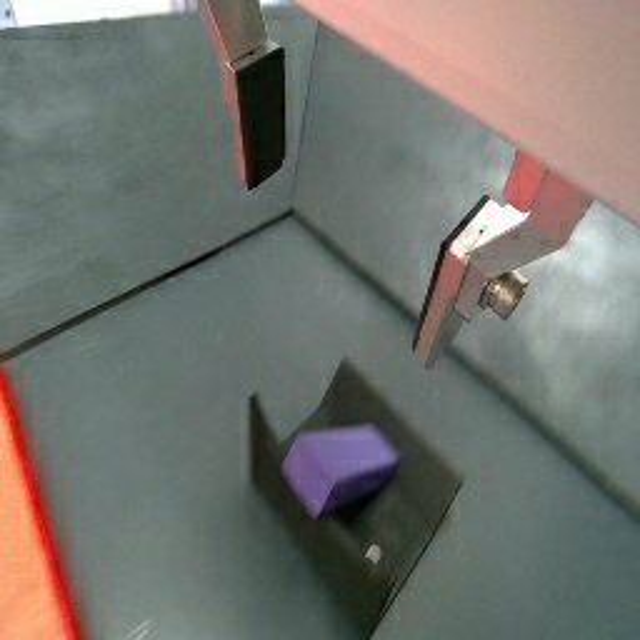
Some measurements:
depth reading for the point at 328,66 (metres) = 0.539
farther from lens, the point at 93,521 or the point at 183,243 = point at 183,243
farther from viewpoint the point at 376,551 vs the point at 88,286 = point at 88,286
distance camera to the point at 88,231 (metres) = 0.384
